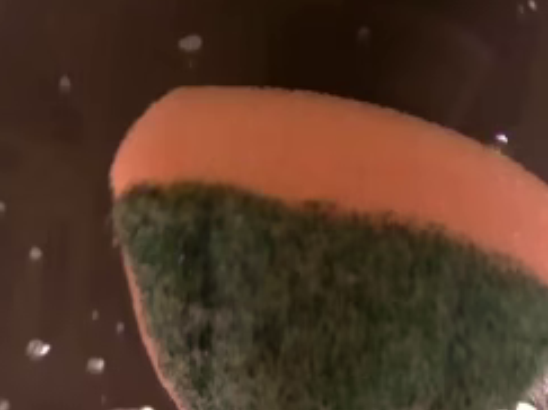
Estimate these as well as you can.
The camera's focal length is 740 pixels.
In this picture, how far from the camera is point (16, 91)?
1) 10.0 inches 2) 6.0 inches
2)
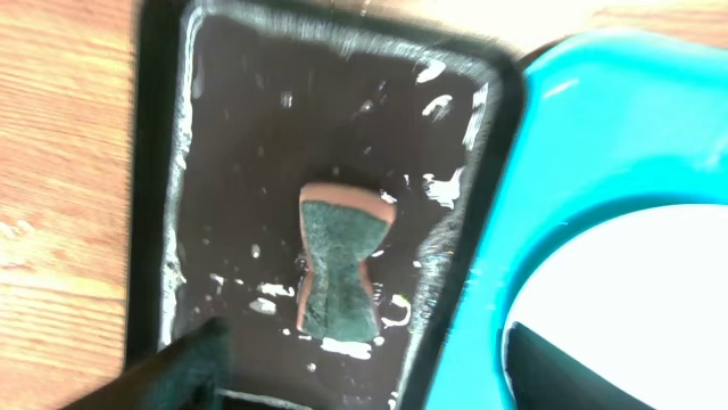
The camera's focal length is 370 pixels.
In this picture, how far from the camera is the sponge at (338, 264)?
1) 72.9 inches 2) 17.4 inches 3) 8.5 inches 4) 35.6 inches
3)
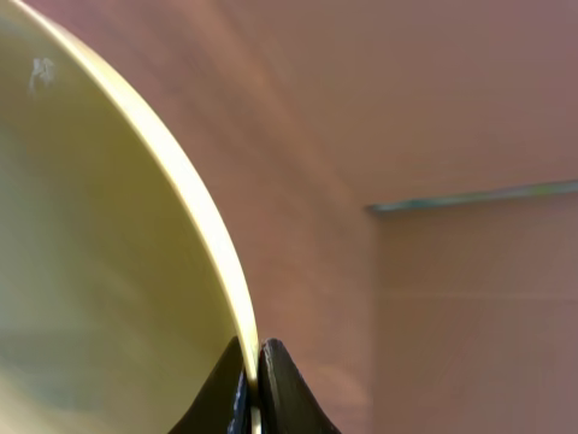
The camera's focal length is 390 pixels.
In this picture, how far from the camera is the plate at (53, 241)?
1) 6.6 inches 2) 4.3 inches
2)
